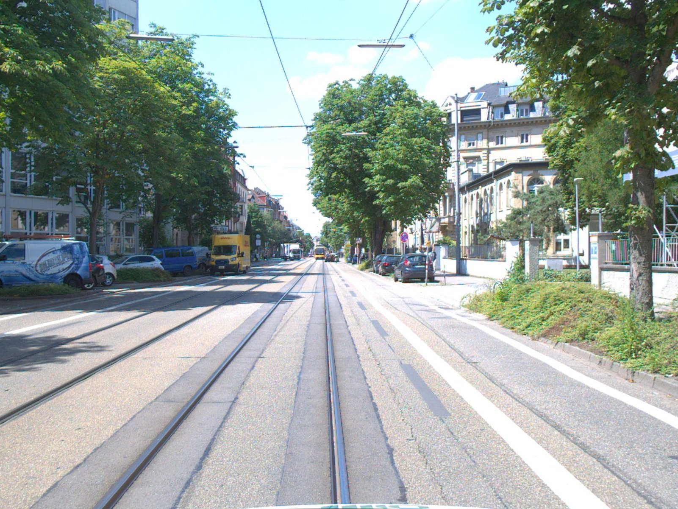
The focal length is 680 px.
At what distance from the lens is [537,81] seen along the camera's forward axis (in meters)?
12.2

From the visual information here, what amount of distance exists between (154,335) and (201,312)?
4.71 metres

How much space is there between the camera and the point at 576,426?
6.12m

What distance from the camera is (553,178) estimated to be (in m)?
52.3

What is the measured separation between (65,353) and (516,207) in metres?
46.9

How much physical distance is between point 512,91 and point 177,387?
25.8 ft

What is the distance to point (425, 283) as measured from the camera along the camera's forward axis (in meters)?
32.2

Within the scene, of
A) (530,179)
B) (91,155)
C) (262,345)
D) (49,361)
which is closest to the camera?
(49,361)

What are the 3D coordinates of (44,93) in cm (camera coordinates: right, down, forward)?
(-850, -441, 1971)

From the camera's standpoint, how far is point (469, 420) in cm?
616

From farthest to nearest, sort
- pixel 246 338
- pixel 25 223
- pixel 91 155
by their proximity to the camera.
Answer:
1. pixel 25 223
2. pixel 91 155
3. pixel 246 338

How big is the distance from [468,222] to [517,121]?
16809 mm

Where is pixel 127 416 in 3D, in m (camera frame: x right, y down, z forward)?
(-1.99, 1.45, 6.44)

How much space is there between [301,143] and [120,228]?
17.8 meters

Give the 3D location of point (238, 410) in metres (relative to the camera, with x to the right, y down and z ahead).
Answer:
(-0.97, 1.44, 6.63)

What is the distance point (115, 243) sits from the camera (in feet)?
199

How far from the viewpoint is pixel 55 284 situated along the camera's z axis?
25.5 metres

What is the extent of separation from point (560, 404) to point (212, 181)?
52.6 meters

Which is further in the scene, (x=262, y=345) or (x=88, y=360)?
(x=262, y=345)

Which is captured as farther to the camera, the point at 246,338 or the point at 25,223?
the point at 25,223

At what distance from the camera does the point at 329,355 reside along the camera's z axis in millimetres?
10294

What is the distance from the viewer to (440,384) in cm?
794

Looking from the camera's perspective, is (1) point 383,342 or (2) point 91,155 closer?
(1) point 383,342
